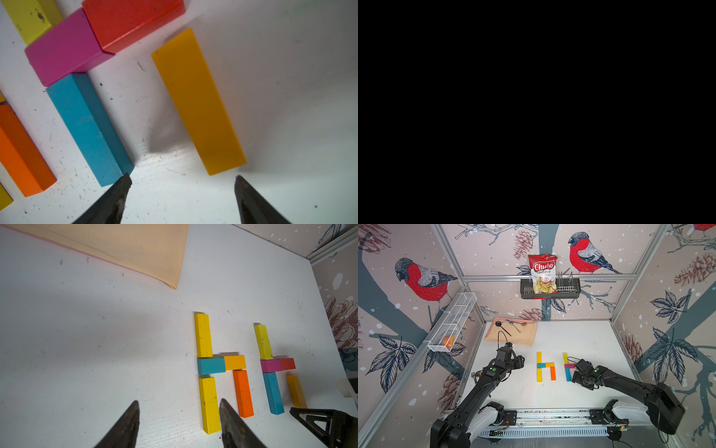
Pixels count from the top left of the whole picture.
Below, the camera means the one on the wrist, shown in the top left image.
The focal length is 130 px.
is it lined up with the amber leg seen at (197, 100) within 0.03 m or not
Nope
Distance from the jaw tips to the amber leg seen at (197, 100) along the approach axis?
Approx. 0.013 m
